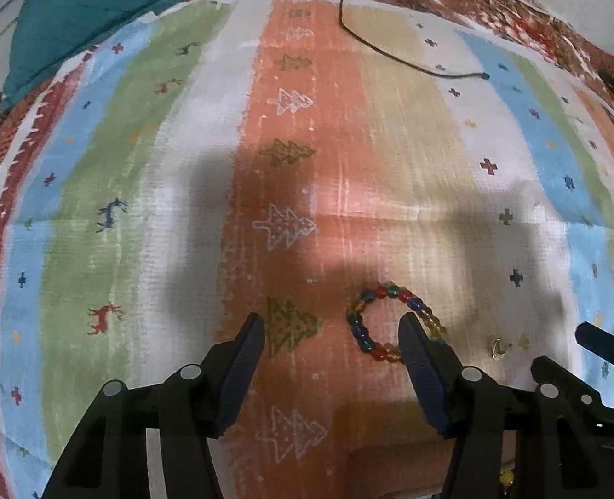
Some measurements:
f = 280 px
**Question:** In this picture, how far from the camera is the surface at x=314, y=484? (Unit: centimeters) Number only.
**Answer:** 13.3

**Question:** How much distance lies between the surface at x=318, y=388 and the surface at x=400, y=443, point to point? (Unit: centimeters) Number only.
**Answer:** 7.0

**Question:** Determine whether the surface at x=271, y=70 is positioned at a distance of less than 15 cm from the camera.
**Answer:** No.

